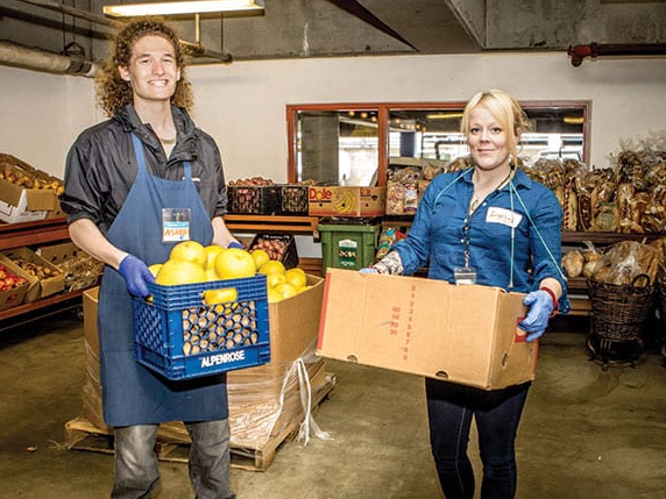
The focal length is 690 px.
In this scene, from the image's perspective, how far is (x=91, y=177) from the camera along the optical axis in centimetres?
211

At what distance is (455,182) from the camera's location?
2.31 m

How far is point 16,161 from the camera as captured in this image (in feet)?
22.4

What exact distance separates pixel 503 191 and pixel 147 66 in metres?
1.20

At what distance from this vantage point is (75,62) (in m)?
7.12

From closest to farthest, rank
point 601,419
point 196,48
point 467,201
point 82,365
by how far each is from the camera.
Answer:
point 467,201 → point 601,419 → point 82,365 → point 196,48

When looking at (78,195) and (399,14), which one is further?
(399,14)

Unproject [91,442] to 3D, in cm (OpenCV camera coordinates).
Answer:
(-130, 104, 367)

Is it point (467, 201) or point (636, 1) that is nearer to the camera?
point (467, 201)

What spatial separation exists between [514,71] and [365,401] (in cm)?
431

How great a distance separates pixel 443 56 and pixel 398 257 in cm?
551

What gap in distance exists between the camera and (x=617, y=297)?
506 cm

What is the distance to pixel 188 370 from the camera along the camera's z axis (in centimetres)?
185

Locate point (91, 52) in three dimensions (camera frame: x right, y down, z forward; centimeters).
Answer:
(-294, -239, 830)

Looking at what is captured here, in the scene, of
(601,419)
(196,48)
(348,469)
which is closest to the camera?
(348,469)

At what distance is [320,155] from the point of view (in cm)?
860

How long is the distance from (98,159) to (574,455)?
9.27ft

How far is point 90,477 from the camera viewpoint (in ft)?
10.8

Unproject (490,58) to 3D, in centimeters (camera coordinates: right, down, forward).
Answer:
(164, -199, 723)

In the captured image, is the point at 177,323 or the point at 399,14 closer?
the point at 177,323

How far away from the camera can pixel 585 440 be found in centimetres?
382

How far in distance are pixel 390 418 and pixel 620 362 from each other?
2184 mm

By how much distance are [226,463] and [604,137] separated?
596 centimetres
